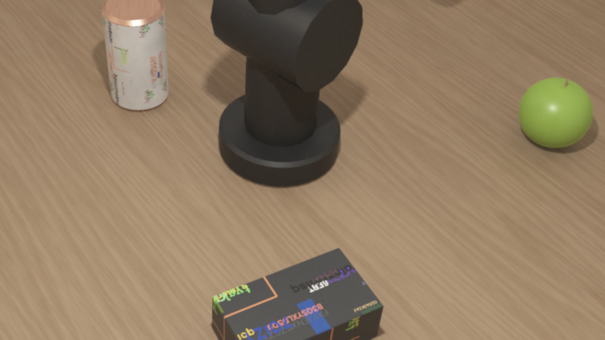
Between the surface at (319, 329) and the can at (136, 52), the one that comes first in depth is the surface at (319, 329).
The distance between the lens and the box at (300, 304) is 70.2 cm.
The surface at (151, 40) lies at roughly 88.4 cm from the camera.
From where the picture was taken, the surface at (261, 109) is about 83.8 cm away.
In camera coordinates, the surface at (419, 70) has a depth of 104.2 cm.
